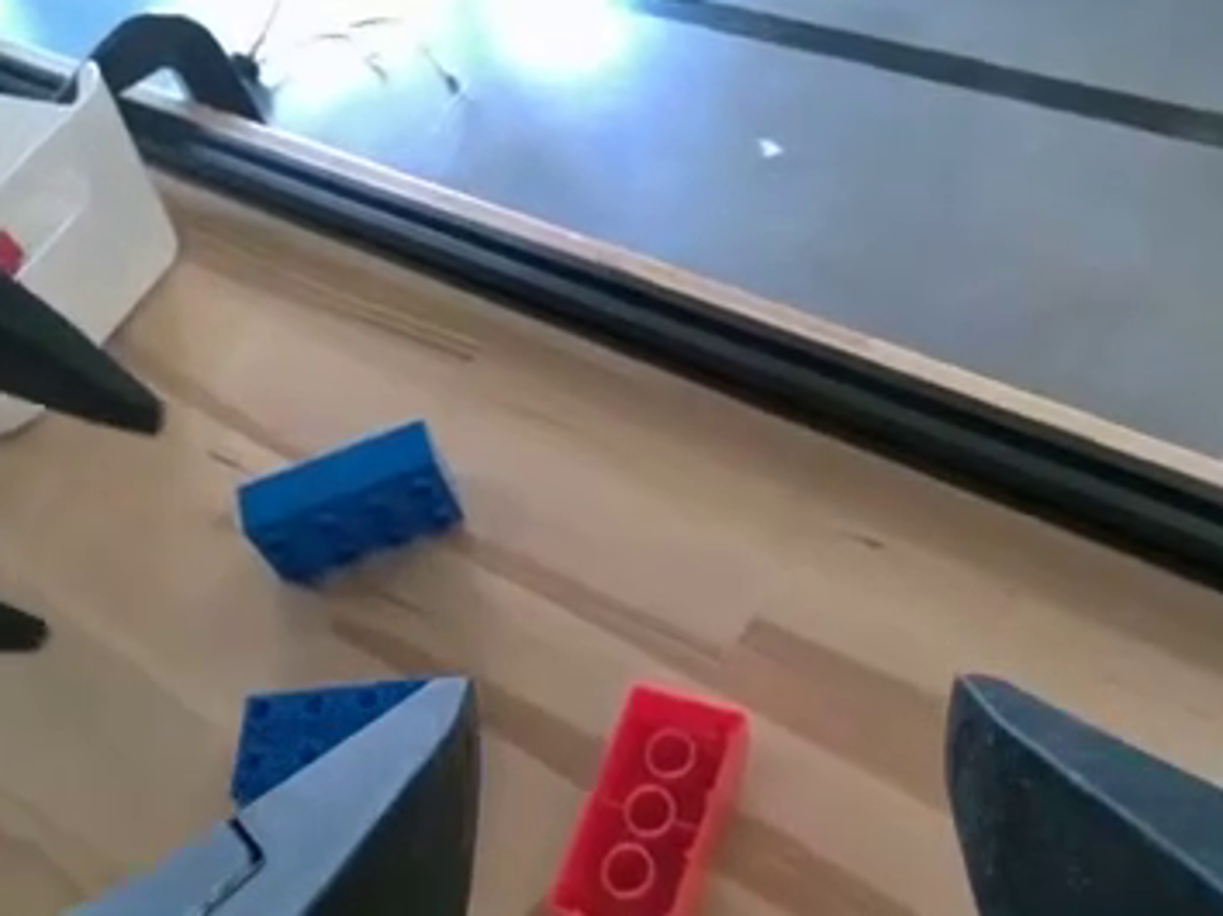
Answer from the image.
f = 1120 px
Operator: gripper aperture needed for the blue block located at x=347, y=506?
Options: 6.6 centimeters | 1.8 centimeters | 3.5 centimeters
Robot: 3.5 centimeters
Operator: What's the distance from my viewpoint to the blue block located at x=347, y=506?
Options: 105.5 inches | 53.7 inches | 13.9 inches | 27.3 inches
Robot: 13.9 inches
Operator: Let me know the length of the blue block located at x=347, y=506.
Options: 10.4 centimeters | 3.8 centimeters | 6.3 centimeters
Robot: 6.3 centimeters
